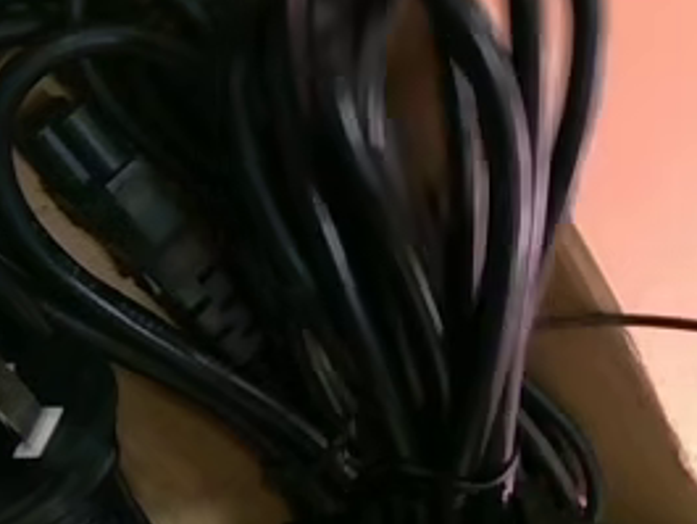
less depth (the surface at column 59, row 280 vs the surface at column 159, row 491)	the surface at column 59, row 280
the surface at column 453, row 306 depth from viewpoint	152 mm
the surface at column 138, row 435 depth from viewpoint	226 mm
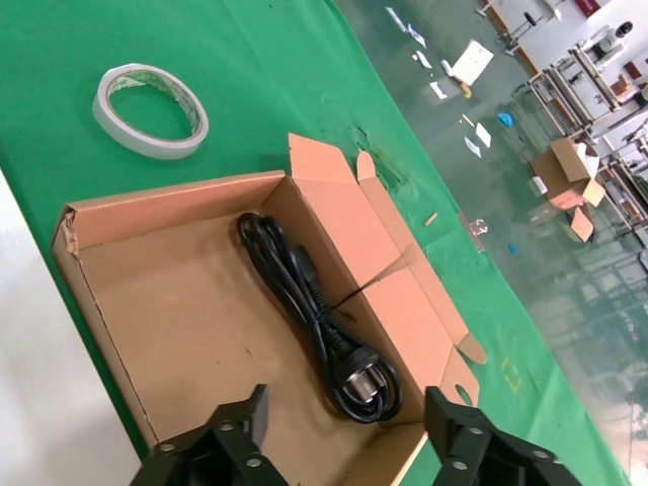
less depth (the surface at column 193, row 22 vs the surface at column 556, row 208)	the surface at column 193, row 22
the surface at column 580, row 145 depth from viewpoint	3764 mm
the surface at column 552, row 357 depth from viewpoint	635 mm
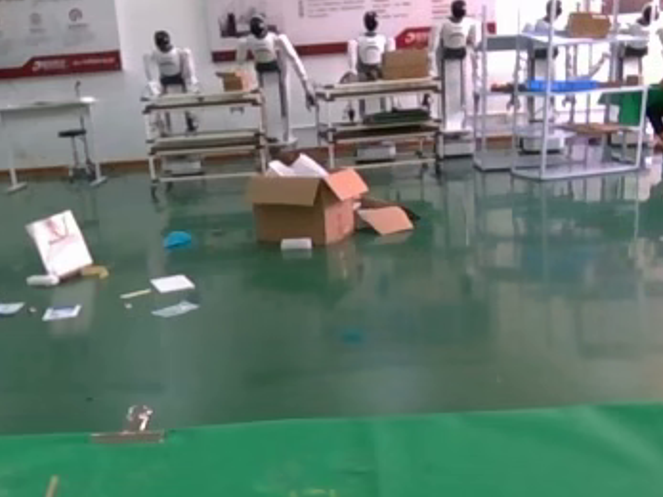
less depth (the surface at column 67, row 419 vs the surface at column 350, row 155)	the surface at column 67, row 419
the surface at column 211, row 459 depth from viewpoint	698 mm
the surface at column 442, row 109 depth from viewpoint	6851 mm
